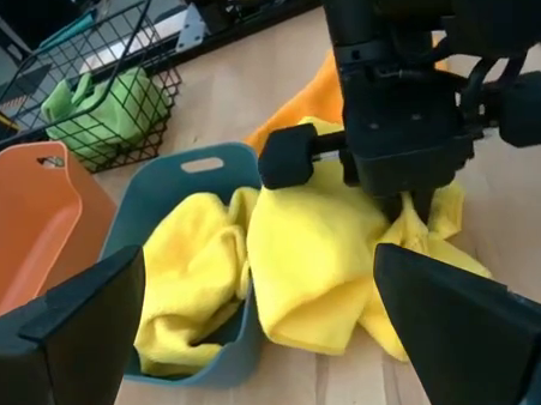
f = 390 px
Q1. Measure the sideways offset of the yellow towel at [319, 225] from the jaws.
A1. 51 millimetres to the right

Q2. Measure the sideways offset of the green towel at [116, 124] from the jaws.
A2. 149 millimetres to the left

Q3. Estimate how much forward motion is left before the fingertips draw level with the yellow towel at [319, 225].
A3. Around 131 millimetres

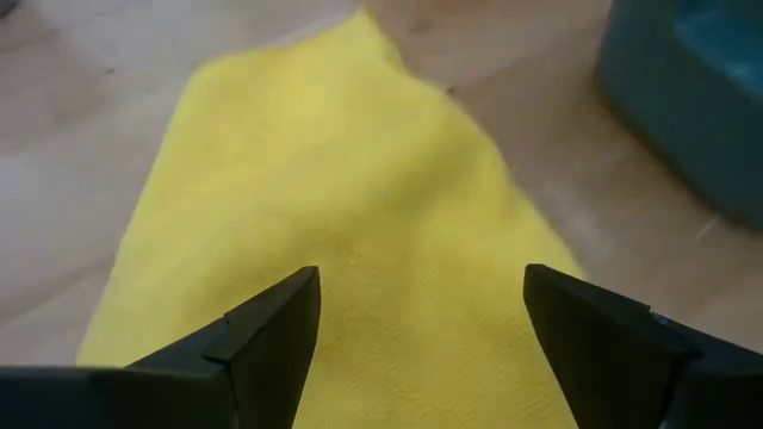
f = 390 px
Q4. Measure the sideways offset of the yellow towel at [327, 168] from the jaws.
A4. 35 millimetres to the left

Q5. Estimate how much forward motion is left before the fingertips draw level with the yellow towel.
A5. Around 70 millimetres

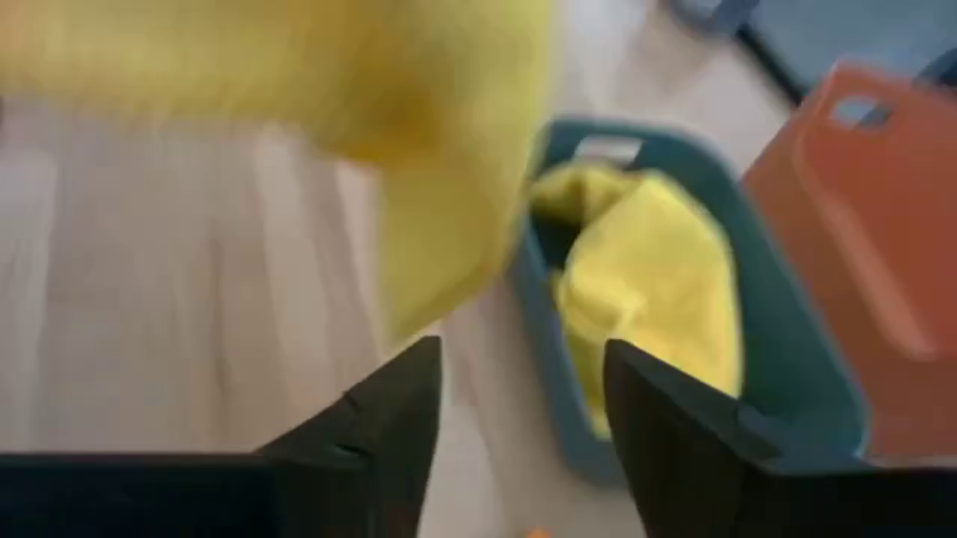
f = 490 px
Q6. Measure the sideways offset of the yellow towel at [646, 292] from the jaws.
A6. 72 millimetres to the right

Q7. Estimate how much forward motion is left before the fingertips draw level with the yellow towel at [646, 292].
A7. Around 131 millimetres

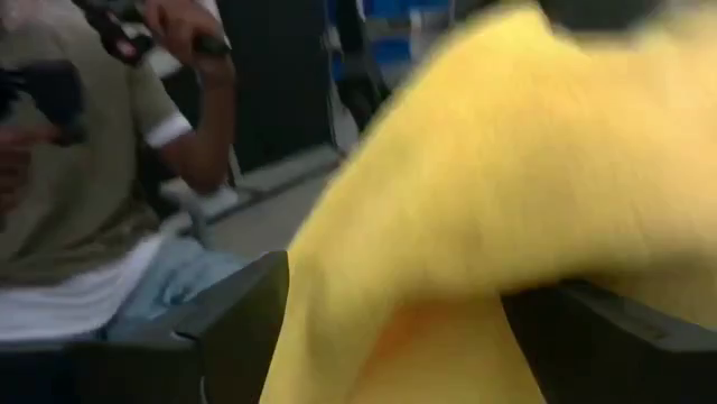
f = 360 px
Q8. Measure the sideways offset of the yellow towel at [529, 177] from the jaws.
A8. 24 millimetres to the right

